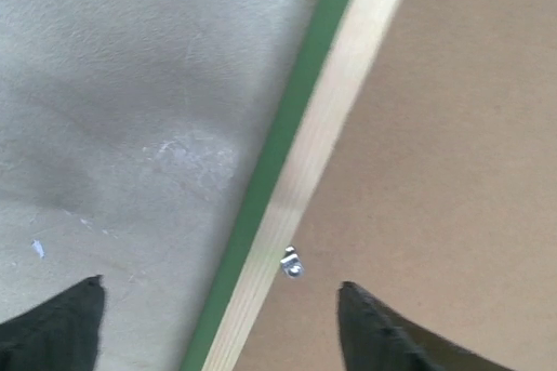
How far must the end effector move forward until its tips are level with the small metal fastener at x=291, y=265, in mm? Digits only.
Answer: 32
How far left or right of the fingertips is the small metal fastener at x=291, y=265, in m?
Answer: 0.027 to the right
